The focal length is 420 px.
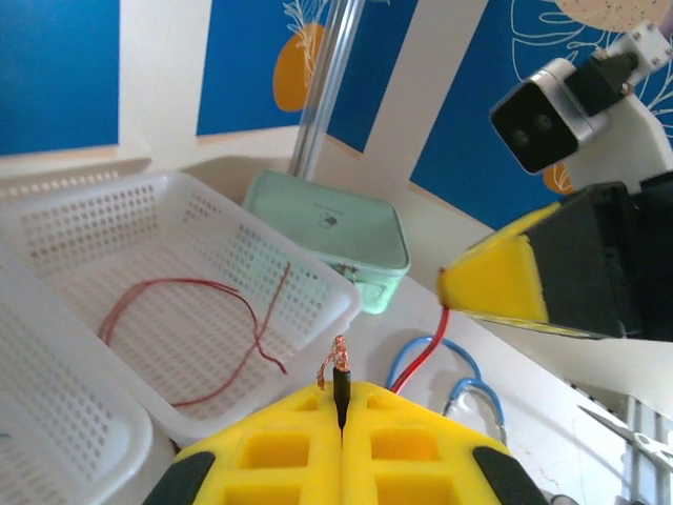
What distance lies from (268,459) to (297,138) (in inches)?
32.77

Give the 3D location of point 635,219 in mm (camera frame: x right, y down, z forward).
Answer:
(125, -14, 171)

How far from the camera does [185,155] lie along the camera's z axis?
0.657m

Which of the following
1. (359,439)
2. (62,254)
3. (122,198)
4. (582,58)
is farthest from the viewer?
(582,58)

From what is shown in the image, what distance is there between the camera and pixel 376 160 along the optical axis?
2.640 feet

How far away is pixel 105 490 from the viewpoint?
0.835 ft

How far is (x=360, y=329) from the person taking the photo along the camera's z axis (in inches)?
23.41

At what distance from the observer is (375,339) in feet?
1.929

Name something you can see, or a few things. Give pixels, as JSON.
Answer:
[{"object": "black wire", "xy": [340, 381]}]

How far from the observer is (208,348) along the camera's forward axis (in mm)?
483

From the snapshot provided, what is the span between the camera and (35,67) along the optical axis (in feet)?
1.429

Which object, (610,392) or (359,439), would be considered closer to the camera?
(359,439)

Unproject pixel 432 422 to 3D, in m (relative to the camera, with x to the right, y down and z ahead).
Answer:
(0.017, 0.030, 0.073)

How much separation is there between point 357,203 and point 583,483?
19.60 inches

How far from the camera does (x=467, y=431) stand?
7.1cm

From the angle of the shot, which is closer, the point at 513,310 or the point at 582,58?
the point at 513,310

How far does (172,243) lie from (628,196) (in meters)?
0.564

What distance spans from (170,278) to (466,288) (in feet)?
1.559
